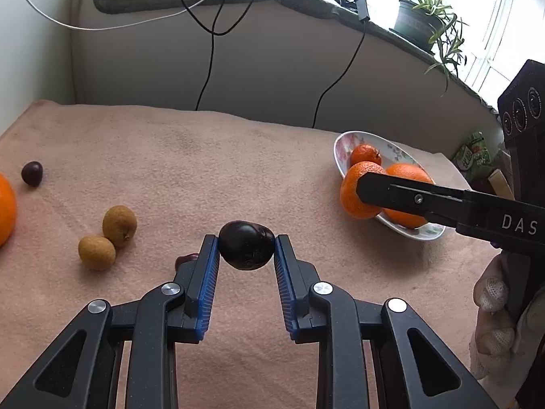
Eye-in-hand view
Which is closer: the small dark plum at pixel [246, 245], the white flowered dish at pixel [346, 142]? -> That would be the small dark plum.
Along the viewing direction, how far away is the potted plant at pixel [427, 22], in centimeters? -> 40.1 centimeters from the camera.
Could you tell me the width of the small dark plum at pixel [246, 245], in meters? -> Close to 0.026 meters.
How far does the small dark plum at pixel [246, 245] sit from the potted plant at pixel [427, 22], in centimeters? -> I get 68.4 centimeters.
